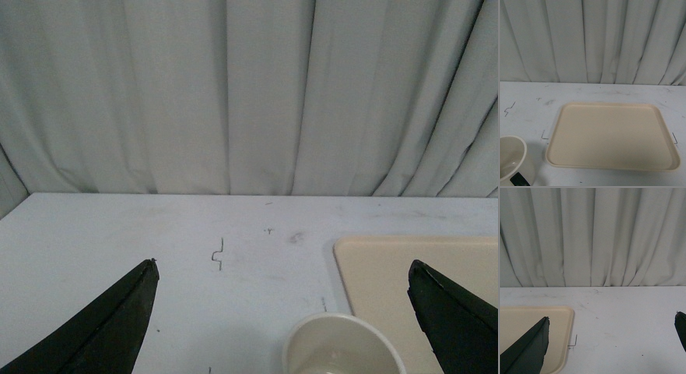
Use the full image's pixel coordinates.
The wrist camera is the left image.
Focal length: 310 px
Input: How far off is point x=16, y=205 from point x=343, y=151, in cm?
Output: 61.8
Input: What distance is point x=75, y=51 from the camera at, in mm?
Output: 442
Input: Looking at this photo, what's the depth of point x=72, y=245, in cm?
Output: 49.2
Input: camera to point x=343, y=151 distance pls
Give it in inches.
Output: 21.4
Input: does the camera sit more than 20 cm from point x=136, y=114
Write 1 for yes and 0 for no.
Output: 1
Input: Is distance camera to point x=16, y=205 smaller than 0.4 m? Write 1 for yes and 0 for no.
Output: 0
